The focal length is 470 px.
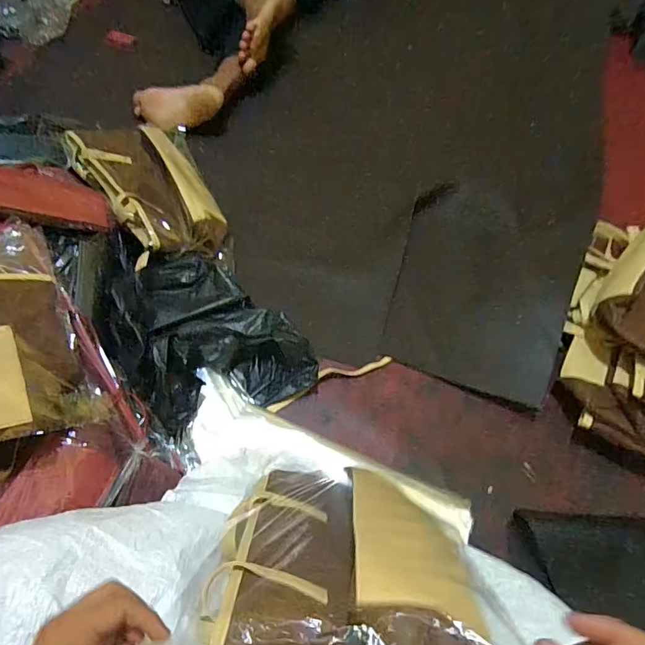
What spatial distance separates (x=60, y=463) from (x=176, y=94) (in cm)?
93.0

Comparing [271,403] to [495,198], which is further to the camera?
[495,198]

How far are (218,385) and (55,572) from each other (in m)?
0.39

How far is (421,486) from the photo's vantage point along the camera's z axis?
692mm

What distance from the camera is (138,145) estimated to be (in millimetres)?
1007

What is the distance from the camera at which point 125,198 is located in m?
0.84

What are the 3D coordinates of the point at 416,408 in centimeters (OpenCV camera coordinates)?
(14.4, 14.2, 76.4)

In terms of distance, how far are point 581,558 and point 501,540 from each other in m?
0.09

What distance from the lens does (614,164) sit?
1.37 m

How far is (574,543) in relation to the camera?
0.65 meters

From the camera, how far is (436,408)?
76.3 centimetres

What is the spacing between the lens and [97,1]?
1.63m

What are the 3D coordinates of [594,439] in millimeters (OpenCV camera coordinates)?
(408, 187, 770)

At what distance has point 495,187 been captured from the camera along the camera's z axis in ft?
2.95

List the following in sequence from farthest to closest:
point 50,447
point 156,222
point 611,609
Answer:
point 156,222 > point 611,609 > point 50,447

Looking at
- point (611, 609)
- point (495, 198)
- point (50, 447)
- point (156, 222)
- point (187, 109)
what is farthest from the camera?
point (187, 109)

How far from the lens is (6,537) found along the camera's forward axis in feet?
1.30

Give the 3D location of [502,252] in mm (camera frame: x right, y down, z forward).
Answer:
(293, -106, 875)

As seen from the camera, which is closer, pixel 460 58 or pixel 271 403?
pixel 271 403

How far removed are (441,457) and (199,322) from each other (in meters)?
0.43

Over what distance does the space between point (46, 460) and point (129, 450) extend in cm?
10.6

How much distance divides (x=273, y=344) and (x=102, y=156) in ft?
1.79

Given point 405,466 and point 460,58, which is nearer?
point 405,466
